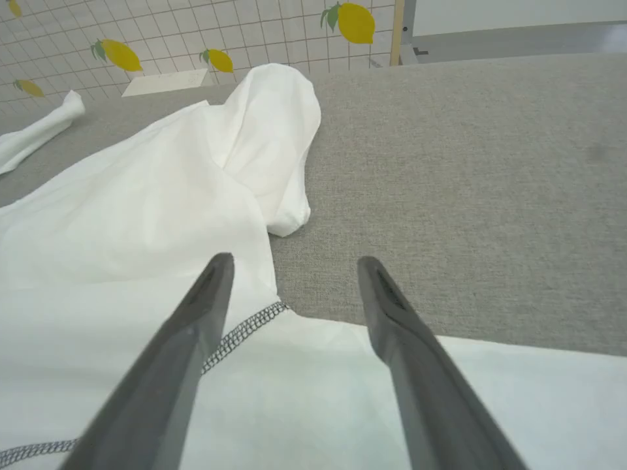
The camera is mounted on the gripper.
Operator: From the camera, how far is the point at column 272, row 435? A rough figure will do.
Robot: 0.14m.
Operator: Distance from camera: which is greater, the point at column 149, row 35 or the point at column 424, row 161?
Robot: The point at column 149, row 35.
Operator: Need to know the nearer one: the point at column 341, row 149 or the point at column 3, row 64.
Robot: The point at column 341, row 149.
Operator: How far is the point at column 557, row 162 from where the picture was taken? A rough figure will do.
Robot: 0.22m.
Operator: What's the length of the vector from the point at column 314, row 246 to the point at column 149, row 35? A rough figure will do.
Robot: 0.84m.
